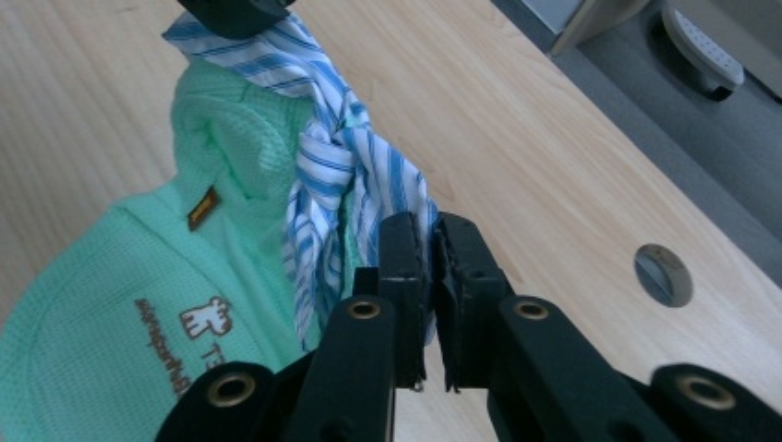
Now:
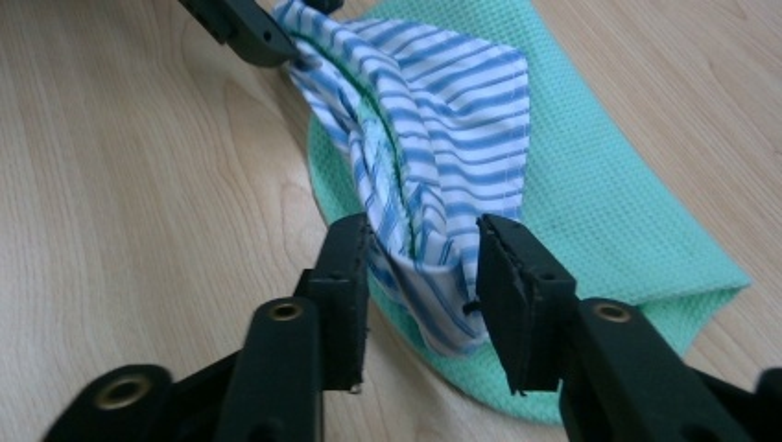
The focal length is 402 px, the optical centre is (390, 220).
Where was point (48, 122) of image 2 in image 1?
out of view
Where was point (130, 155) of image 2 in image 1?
out of view
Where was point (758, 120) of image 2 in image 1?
hidden
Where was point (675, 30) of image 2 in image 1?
hidden
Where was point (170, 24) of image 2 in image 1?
out of view
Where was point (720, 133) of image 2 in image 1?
hidden
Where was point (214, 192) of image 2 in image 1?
out of view
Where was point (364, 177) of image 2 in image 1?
moved
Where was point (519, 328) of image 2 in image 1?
on the gripper
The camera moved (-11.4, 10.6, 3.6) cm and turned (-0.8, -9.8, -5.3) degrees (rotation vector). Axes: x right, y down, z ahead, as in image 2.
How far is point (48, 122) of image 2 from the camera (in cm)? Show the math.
In image 1: out of view, so can't triangulate
Depth ≈ 15.4 cm
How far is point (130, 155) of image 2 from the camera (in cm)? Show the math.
In image 1: out of view, so can't triangulate
Depth ≈ 15.2 cm
